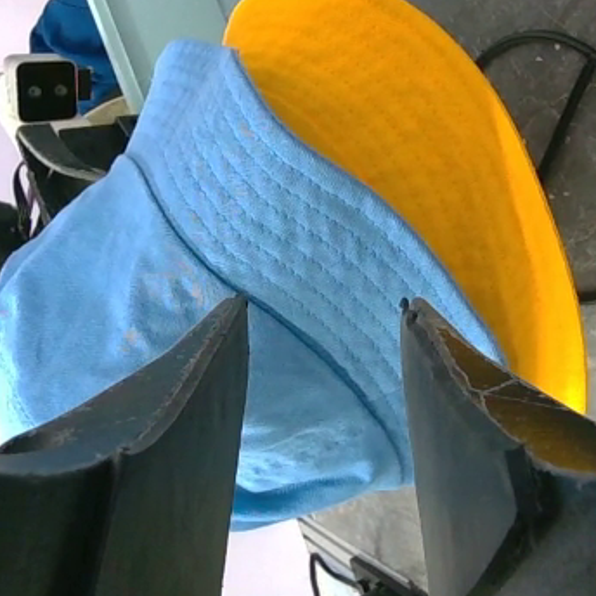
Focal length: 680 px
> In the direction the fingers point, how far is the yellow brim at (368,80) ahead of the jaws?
5 inches
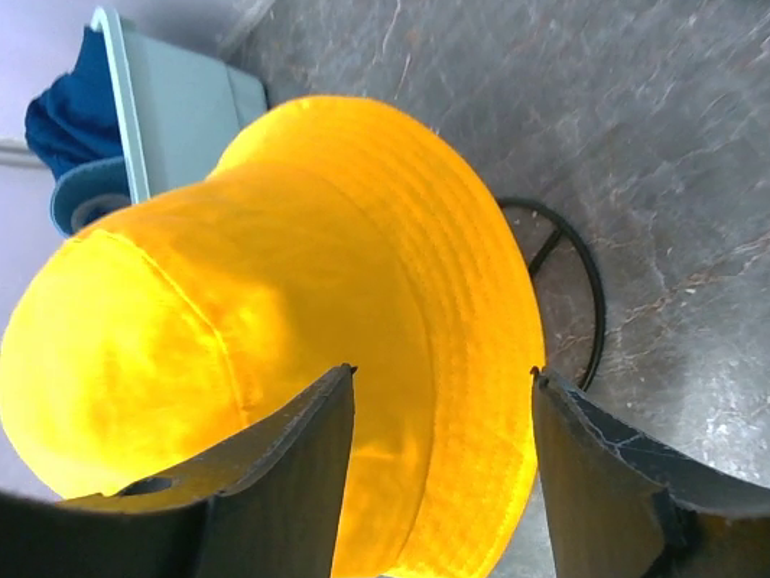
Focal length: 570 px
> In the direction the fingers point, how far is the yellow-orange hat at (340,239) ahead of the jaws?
3 inches
